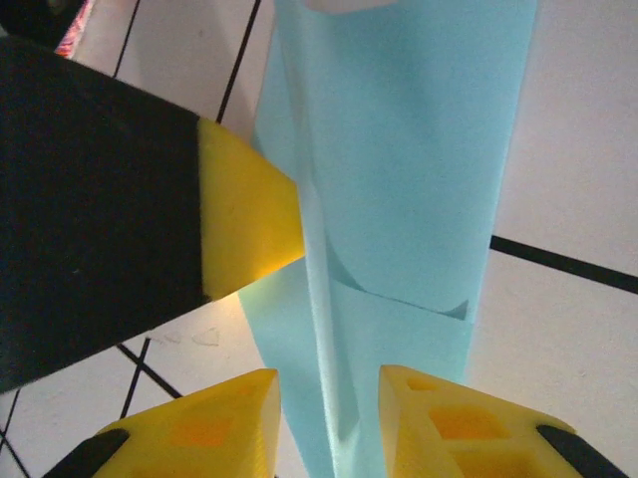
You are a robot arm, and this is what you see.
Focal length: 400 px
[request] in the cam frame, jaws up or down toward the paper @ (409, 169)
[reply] Up.
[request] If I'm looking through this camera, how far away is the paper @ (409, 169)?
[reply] 124 millimeters.
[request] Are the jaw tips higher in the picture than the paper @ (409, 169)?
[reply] No.
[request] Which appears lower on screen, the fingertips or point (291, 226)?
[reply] The fingertips.
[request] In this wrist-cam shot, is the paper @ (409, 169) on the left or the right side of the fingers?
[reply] Right.
